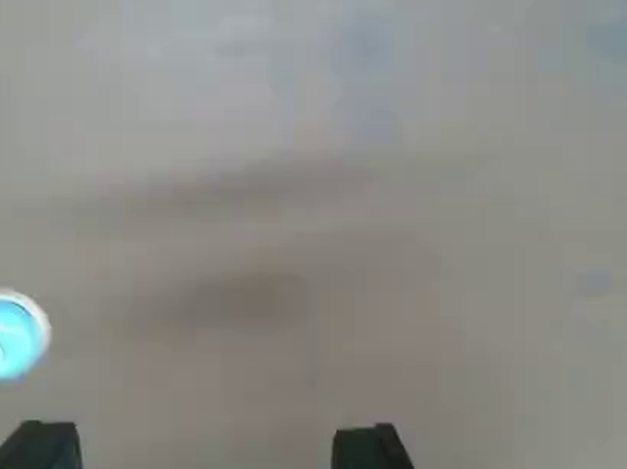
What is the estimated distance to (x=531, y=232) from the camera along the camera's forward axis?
0.46 meters

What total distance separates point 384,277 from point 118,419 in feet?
0.77

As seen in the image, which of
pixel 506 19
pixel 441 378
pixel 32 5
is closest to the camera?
pixel 32 5

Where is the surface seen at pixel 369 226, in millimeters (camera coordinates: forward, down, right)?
(442, -5, 40)

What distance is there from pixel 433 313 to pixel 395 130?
14.4cm

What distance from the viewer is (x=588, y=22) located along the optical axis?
0.43 meters

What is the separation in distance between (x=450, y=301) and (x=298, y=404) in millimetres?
142

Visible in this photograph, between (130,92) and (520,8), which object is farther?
(520,8)

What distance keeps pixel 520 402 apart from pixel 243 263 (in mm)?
255

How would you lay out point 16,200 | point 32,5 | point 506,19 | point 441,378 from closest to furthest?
point 32,5 → point 16,200 → point 506,19 → point 441,378

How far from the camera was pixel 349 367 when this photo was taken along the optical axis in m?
0.47

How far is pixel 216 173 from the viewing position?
416mm

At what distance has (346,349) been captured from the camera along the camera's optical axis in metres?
0.46

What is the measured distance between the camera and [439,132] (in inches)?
17.09

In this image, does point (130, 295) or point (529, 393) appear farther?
point (529, 393)

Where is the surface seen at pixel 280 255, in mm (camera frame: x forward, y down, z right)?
(436, 16, -25)

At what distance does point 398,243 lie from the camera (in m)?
0.45

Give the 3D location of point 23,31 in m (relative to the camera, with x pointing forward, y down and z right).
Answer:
(0.376, -0.135, -0.192)

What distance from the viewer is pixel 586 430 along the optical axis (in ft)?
1.68

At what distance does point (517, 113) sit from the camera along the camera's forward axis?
0.44 m

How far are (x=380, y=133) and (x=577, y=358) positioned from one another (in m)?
0.24

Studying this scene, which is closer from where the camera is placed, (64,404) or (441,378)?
(64,404)

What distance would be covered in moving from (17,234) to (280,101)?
0.688 feet
